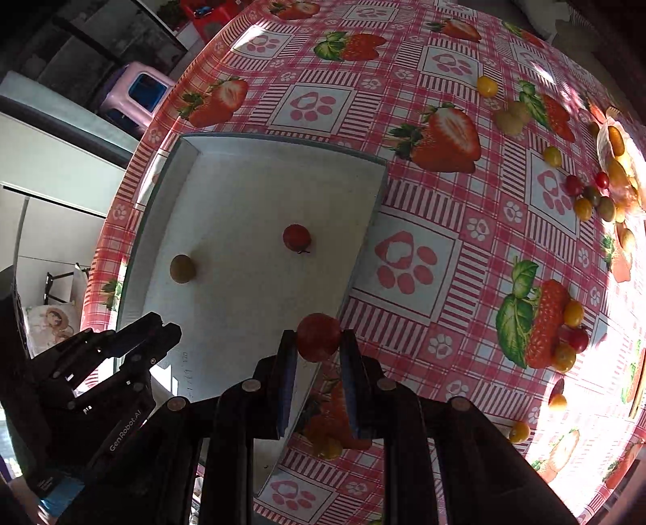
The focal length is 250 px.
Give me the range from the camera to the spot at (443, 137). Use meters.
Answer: approx. 0.169 m
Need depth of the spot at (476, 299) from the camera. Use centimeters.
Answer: approx. 15.5 cm
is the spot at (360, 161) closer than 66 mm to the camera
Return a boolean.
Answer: false
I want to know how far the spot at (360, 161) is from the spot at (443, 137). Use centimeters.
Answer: approx. 8.8 cm
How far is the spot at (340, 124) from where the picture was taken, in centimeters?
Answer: approx. 19.4 cm
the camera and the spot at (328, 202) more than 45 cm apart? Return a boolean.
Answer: false
